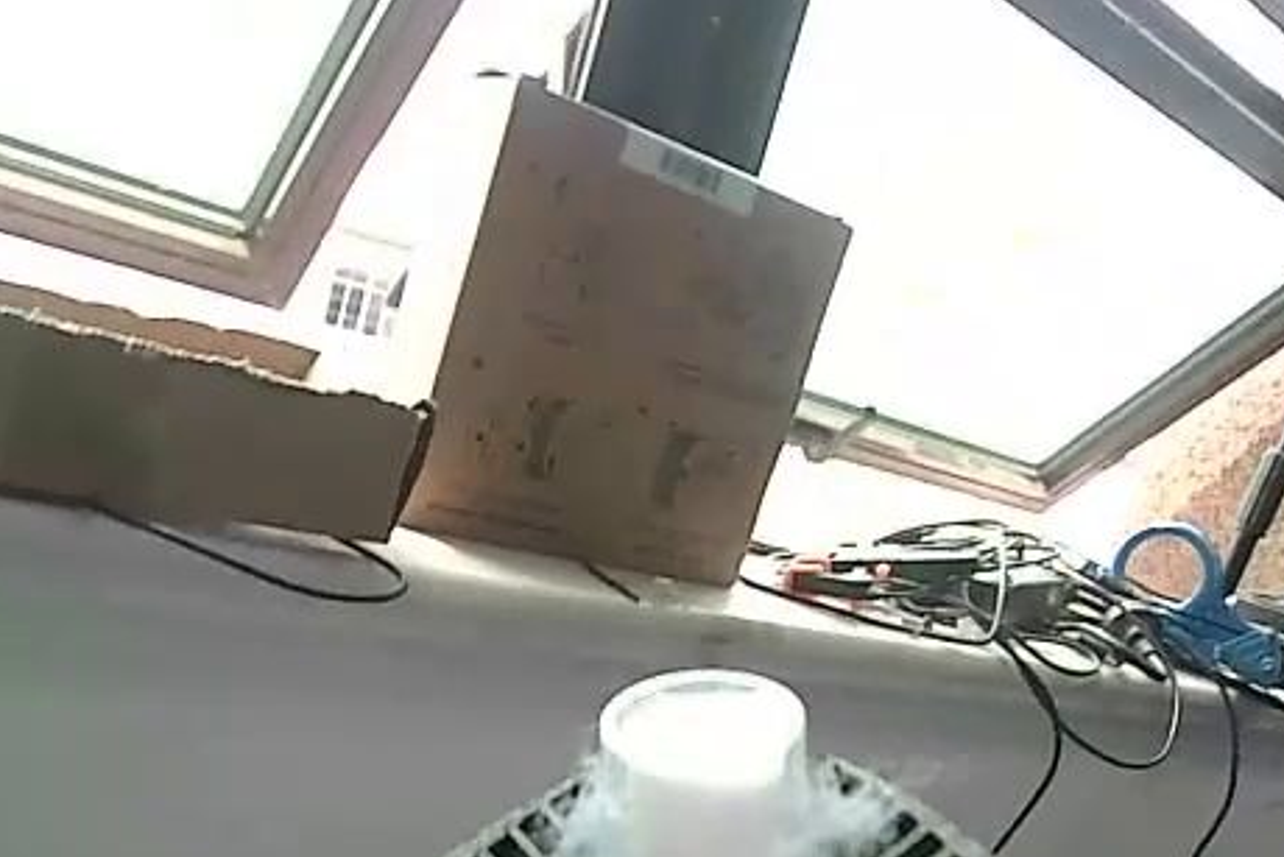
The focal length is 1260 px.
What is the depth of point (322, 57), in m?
0.918
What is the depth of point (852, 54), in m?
1.102
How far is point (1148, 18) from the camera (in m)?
1.117
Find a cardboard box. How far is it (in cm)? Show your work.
Pixel: (618, 300)
Edges: (533, 549), (662, 142)
Span in pixels = √((662 − 533)² + (549 − 142)²) = 427 px
Physical span ≈ 19.6 cm
Depth = focal length × physical span / span in pixels = 1260 × 19.6 / 427 = 57.8 cm
